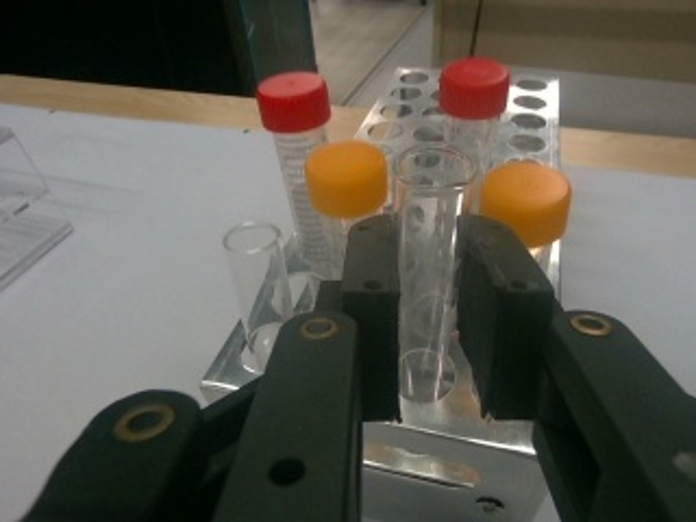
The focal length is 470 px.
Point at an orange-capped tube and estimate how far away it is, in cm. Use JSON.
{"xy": [346, 164], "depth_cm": 11.7}
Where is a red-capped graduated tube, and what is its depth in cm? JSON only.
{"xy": [475, 77], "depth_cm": 14.0}
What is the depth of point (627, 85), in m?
2.09
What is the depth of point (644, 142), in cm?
41.6
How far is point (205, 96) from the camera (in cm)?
50.3
